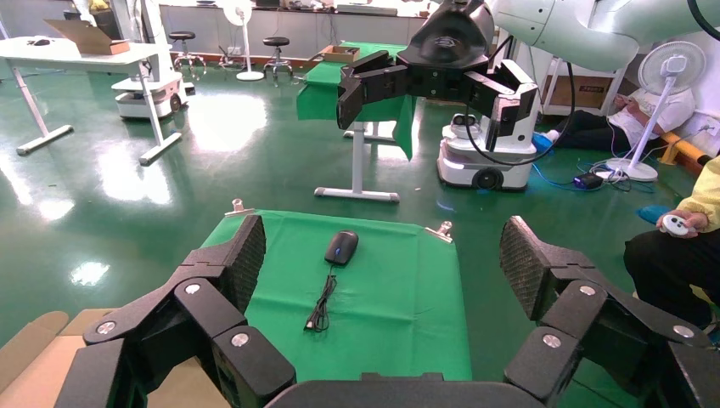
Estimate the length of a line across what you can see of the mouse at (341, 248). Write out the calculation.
Real size ≈ 9.0 cm
Endpoints: (333, 265), (350, 231)
Size in pixels = √((350 − 333)² + (265 − 231)²) = 38 px
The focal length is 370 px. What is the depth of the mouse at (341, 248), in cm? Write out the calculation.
Distance from the camera = focal length × real size ÷ size in pixels = 370 × 9.0 ÷ 38 = 87.6 cm
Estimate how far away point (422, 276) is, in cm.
79.8
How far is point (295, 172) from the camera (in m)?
2.626
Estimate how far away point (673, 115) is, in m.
2.713
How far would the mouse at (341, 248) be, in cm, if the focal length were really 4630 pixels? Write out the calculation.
Distance from the camera = focal length × real size ÷ size in pixels = 4630 × 9.0 ÷ 38 = 1096.6 cm
